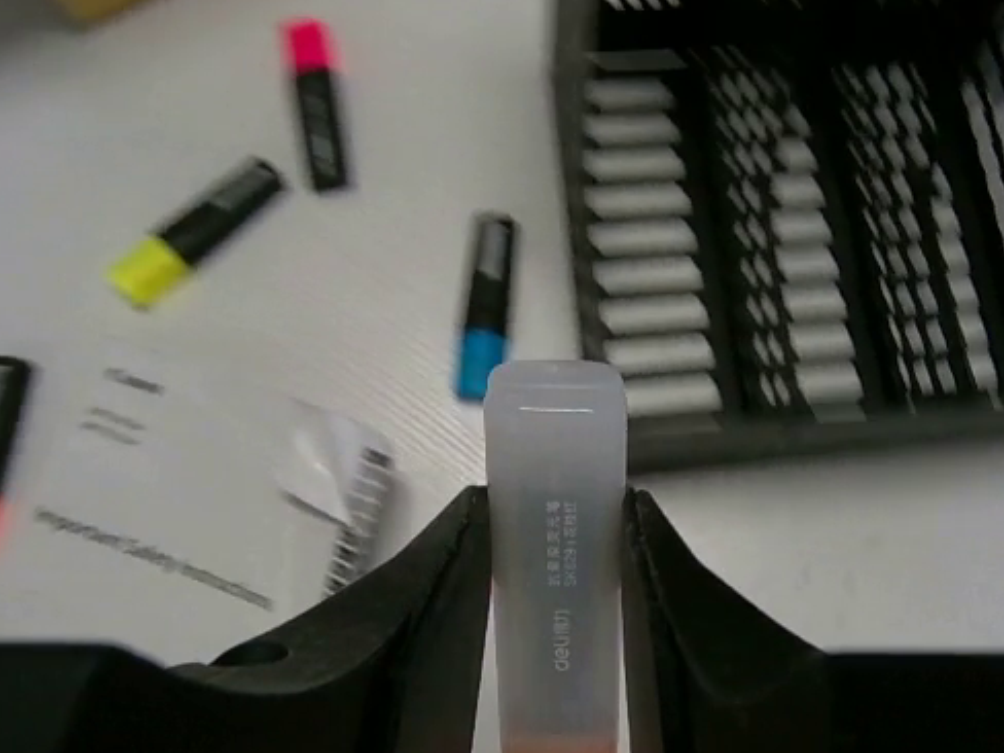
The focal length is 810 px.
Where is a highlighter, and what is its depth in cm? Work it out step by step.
Pixel: (173, 249)
Endpoints: (124, 294), (268, 163)
Apparent span = sqrt((268 - 124)**2 + (294 - 163)**2) = 195 px
Real span ~ 10.5 cm
Depth = focal length * real span / apparent span = 810 * 10.5 / 195 = 43.6 cm
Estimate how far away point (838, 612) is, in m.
0.418
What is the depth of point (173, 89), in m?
0.468
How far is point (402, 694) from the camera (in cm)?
7.2
